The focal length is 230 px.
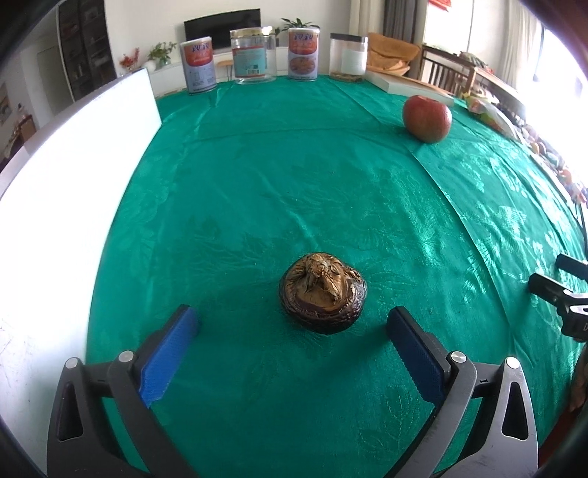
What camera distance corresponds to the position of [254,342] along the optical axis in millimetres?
105

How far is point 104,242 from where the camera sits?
0.14m

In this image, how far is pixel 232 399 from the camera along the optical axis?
8.7 cm

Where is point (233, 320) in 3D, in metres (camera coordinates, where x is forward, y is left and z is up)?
(0.111, 0.030, -0.040)

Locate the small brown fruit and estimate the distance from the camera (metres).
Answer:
(322,292), 0.094 metres

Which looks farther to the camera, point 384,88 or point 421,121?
point 384,88

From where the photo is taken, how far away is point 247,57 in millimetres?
320

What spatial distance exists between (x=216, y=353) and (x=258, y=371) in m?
0.02

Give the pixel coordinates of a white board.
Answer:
(74, 177)

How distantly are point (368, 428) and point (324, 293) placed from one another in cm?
7.3

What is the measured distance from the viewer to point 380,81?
37.1 cm

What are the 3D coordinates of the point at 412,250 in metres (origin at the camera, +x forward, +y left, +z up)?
(0.137, -0.081, -0.004)

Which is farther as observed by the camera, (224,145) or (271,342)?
(224,145)

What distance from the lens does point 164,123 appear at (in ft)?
0.88

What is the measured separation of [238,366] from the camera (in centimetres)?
9.7

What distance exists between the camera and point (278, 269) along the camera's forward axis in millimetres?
130

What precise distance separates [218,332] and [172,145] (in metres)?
0.22

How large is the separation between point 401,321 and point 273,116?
0.27m

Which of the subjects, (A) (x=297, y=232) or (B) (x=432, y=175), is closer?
(A) (x=297, y=232)
